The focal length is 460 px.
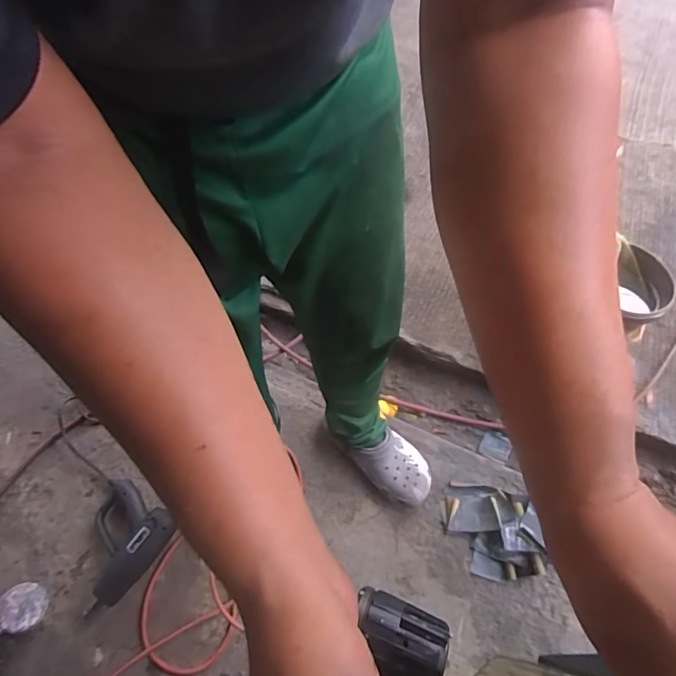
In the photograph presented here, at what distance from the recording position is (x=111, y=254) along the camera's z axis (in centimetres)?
21.1

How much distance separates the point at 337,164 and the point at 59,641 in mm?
1053

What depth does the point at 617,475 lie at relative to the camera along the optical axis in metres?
0.188

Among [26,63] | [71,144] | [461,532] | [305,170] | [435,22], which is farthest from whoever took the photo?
[461,532]

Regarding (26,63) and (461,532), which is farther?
(461,532)

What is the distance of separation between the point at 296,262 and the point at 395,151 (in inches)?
6.56

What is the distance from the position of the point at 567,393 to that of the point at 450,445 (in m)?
0.950

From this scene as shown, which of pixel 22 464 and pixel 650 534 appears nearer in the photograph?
pixel 650 534

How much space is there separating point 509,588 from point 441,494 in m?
0.222

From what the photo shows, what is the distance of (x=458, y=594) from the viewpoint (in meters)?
0.933

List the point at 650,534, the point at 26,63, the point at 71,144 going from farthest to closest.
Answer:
1. the point at 71,144
2. the point at 26,63
3. the point at 650,534

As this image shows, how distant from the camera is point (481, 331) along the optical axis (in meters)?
0.226

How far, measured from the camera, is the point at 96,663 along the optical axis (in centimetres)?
87.8

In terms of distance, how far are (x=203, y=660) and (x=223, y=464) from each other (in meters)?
0.899

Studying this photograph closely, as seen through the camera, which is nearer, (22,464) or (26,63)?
(26,63)

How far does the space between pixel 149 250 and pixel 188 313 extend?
0.118 feet

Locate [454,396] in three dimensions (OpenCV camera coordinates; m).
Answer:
(0.309, 0.156, 1.217)

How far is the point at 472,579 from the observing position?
950 mm

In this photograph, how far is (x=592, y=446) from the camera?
0.190 meters

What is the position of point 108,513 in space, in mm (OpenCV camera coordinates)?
(-500, 383, 998)

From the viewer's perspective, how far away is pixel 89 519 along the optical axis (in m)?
1.004

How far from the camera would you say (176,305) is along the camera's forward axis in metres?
0.224

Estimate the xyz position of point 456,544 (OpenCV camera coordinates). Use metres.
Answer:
(0.255, 0.445, 0.985)
